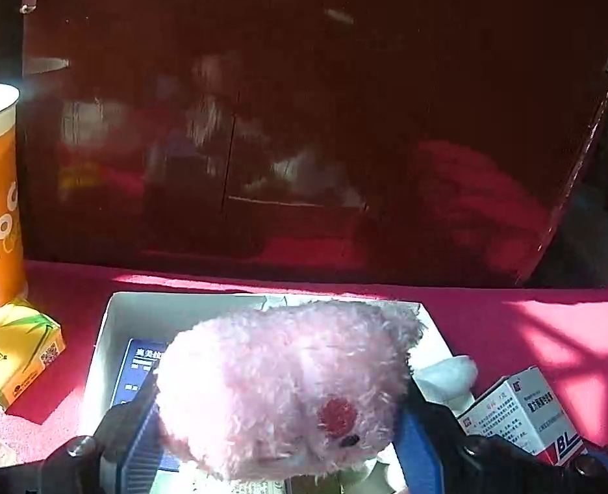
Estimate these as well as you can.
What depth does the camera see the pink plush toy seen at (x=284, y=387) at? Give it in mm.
86 mm
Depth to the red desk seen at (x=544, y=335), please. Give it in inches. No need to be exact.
16 in
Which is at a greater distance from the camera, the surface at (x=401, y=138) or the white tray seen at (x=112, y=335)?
the surface at (x=401, y=138)
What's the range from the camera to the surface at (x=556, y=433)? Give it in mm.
122 mm
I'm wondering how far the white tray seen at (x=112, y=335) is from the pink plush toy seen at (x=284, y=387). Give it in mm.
209 mm
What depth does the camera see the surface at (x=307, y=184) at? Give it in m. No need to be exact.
0.33 m
